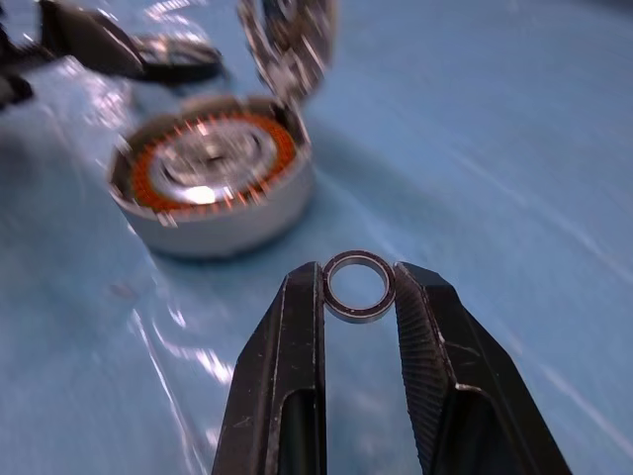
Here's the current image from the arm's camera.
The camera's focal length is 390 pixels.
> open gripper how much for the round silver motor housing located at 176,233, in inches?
roughly 3.4 in
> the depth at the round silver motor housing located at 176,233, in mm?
roughly 156 mm
